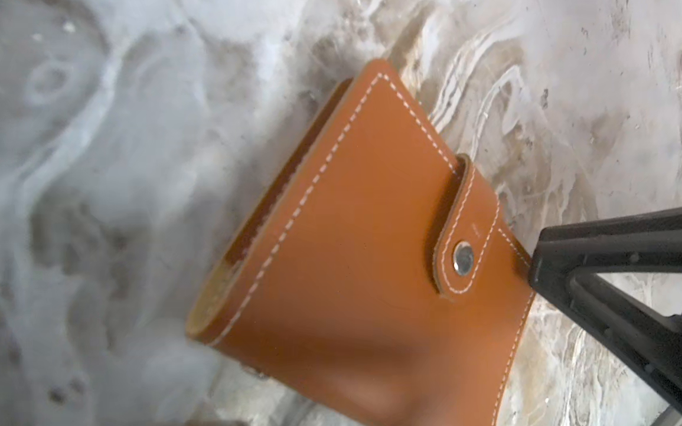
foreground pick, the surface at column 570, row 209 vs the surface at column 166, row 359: The surface at column 166, row 359
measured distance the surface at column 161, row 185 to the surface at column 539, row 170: 15.2 centimeters
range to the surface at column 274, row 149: 11.0 centimeters
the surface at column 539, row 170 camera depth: 17.4 centimeters
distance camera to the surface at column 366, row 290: 10.0 centimeters
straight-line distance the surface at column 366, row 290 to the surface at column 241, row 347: 3.1 centimeters
